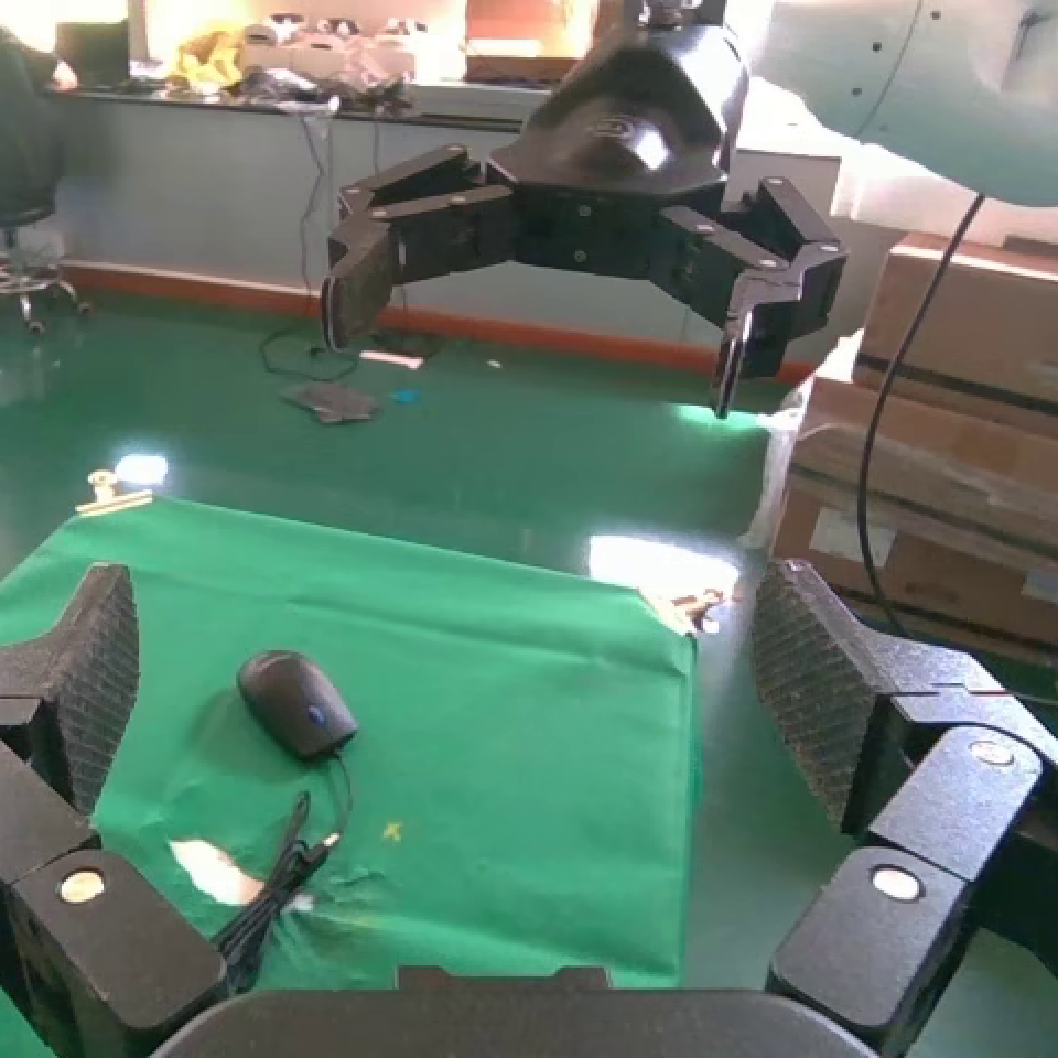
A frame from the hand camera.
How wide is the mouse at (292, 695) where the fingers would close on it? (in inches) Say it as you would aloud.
two inches

